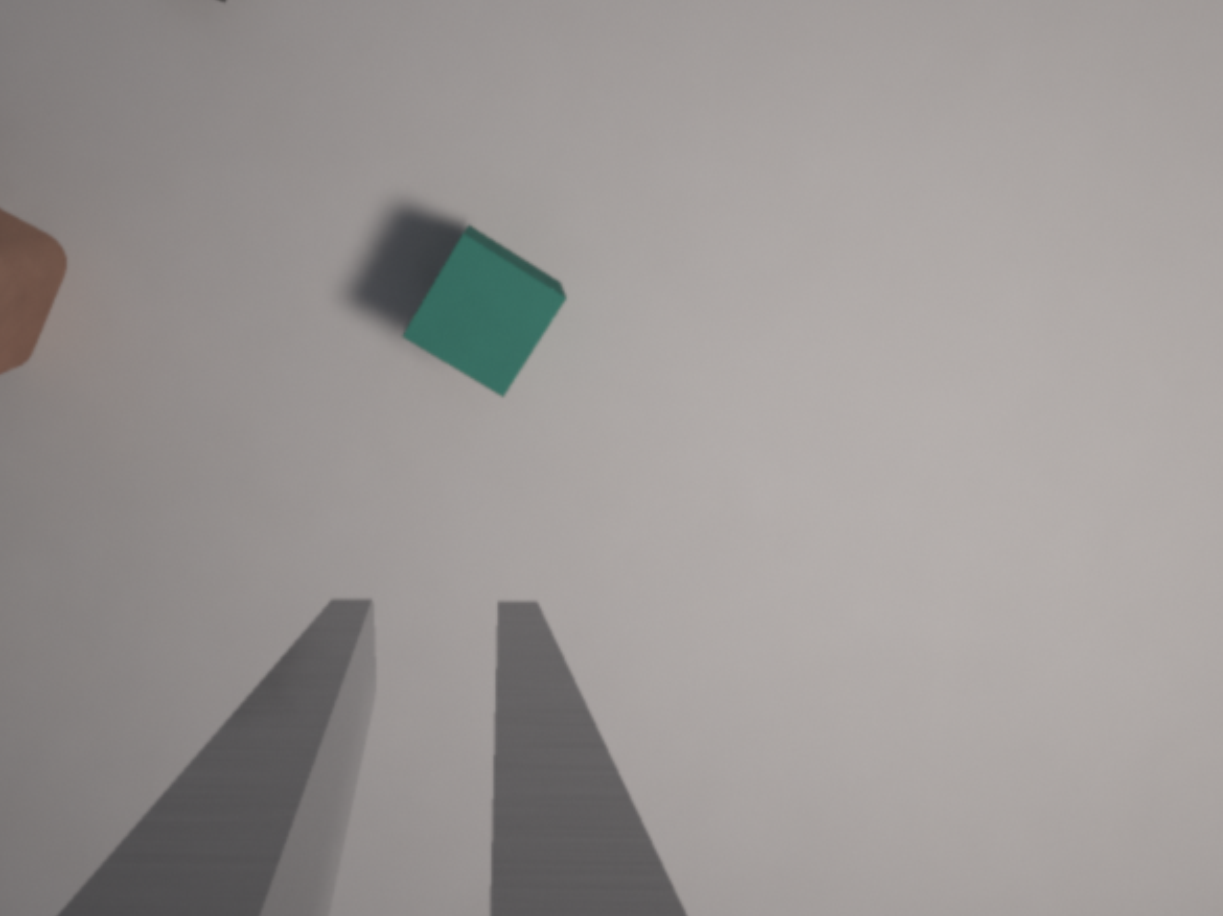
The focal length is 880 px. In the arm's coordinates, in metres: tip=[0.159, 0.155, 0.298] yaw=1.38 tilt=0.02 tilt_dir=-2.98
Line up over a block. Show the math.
Block: at (486, 312)
Spot straight below the gripper: (486, 325)
Error right in the picture ≈ 0.000 m
Error up in the picture ≈ 0.005 m
Picture right, in the arm's axes = (cos(yaw), sin(yaw)) = (cos(1.38), sin(1.38)) = (0.190, 0.982)
Picture up, in the arm's axes = (-sin(yaw), cos(yaw)) = (-0.982, 0.190)
Move = error right * picture right + error up * picture up = 0.000 * (0.190, 0.982) + 0.005 * (-0.982, 0.190) = (-0.005, 0.001) m
Target = tip + move = (0.159, 0.155) + (-0.005, 0.001) = (0.154, 0.156) m
Distance to move = sqrt((-0.005)^2 + 0.001^2) = 0.005 m
Lined up before the move (within 0.02 m)? 0.005 < 0.02, so yes
